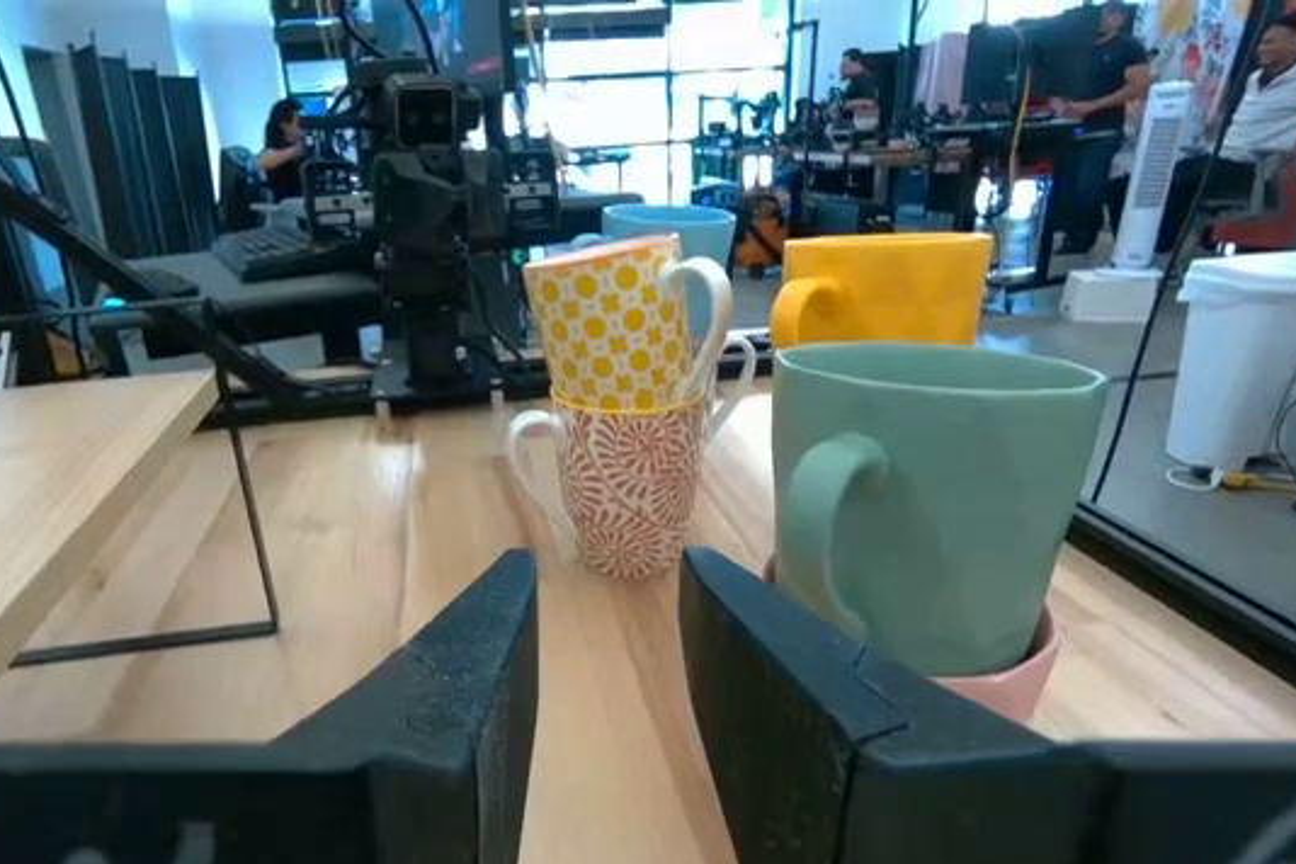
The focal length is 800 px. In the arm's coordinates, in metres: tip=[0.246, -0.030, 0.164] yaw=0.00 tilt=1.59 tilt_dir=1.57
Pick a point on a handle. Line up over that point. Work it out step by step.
Handle: pixel (848, 459)
Spot straight below the gripper: below the image
Offset right in the image ≈ 0.072 m
Offset up in the image ≈ 0.107 m
Image right, in the arm's axes = (cos(yaw), sin(yaw)) = (cos(0.00), sin(0.00)) = (1.000, 0.000)
Image up, in the arm's axes = (-sin(yaw), cos(yaw)) = (0.000, 1.000)
Move = offset right × image right + offset up × image up = 0.072 × (1.000, 0.000) + 0.107 × (0.000, 1.000) = (0.072, 0.107) m
Target = tip + move = (0.246, -0.030) + (0.072, 0.107) = (0.318, 0.077) m
Length of the move = √(0.072² + 0.107²) = 0.129 m
Lined up to begin with (within 0.02 m)? 0.129 ≥ 0.02, so no
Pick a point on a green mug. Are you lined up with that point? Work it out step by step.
Green mug: pixel (933, 438)
Spot straight below the gripper: below the image
Offset right in the image ≈ 0.094 m
Offset up in the image ≈ 0.105 m
Image right, in the arm's axes = (cos(yaw), sin(yaw)) = (cos(0.00), sin(0.00)) = (1.000, 0.000)
Image up, in the arm's axes = (-sin(yaw), cos(yaw)) = (0.000, 1.000)
Move = offset right × image right + offset up × image up = 0.094 × (1.000, 0.000) + 0.105 × (0.000, 1.000) = (0.094, 0.105) m
Target = tip + move = (0.246, -0.030) + (0.094, 0.105) = (0.340, 0.075) m
Length of the move = √(0.094² + 0.105²) = 0.141 m
Lined up (within 0.02 m)? 0.141 ≥ 0.02, so no
